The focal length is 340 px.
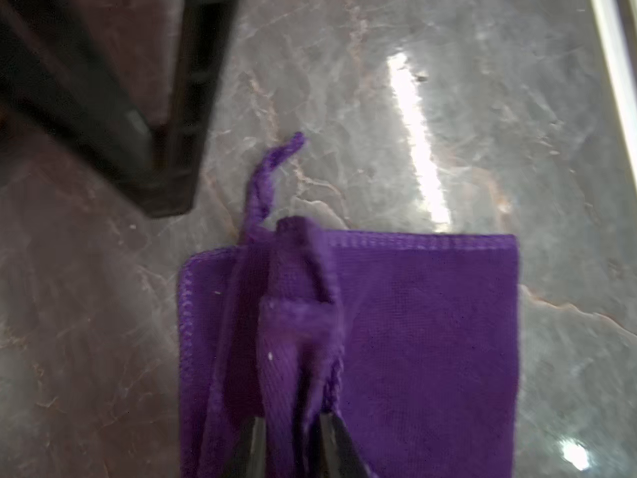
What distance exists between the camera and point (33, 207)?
0.476 ft

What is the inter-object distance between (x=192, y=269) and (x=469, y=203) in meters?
0.130

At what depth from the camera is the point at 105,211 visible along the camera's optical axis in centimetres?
14.8

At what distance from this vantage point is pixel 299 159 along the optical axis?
15.4cm

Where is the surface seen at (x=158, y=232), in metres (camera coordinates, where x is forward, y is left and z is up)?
(0.150, 0.074, 0.003)

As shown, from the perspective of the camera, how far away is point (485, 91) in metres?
0.159

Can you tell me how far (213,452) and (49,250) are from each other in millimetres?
115

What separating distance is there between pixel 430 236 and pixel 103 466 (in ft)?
0.604

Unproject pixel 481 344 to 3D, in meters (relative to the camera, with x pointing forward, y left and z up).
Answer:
(0.158, -0.073, -0.045)

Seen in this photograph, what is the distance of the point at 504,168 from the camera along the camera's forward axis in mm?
161

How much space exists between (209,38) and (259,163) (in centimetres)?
8.4

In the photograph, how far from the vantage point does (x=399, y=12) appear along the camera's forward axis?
0.509 ft

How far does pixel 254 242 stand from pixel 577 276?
15.0 cm

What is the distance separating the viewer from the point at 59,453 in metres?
0.149

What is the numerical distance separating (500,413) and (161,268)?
6.60 inches

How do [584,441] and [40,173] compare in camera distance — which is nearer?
[40,173]

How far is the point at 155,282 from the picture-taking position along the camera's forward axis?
0.150 m

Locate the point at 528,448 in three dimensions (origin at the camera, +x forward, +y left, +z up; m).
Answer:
(0.166, -0.098, -0.092)

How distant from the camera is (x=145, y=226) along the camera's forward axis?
0.149m
